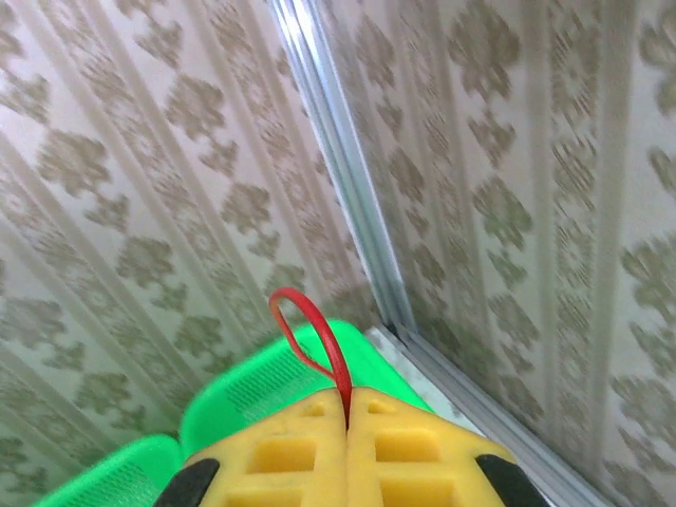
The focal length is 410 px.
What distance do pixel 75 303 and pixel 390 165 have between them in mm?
410

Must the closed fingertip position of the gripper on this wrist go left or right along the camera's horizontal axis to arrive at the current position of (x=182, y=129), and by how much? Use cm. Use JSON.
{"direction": "left", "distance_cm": 18.3}

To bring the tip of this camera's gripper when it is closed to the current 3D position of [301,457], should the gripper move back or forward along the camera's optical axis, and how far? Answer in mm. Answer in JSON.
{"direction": "back", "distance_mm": 20}

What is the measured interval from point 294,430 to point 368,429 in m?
0.013

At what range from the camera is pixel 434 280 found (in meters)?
0.555

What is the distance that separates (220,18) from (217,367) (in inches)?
18.09

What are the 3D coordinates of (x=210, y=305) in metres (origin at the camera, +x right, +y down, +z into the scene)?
(-0.181, 0.073, 0.571)

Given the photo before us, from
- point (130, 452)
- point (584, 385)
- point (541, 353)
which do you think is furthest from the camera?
point (130, 452)

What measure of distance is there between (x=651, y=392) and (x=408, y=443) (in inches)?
13.22

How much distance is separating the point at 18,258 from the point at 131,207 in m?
0.126

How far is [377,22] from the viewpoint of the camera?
0.370m

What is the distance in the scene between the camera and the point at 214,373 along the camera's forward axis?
0.615 m

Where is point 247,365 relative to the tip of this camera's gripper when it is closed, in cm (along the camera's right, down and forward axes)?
(-13.4, 12.4, 49.1)

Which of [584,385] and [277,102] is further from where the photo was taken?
[277,102]

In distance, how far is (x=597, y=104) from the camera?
233 millimetres

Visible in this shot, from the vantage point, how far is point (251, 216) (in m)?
0.548

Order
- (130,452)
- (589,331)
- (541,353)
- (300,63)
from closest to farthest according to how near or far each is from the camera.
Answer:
(589,331) < (541,353) < (300,63) < (130,452)

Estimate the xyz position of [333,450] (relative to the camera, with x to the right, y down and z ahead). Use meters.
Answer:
(-0.001, 0.032, 0.066)

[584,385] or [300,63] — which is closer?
[584,385]

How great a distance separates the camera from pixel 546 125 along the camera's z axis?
10.65 inches

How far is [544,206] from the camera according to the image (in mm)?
309

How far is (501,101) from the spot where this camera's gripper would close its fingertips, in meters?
0.272

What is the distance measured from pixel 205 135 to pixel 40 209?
0.191 meters

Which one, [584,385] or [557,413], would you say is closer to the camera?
[584,385]

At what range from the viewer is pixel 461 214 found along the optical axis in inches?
16.31

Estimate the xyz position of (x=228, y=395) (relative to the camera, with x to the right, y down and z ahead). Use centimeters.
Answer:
(-15.9, 20.1, 58.0)

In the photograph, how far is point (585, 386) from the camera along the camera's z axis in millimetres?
378
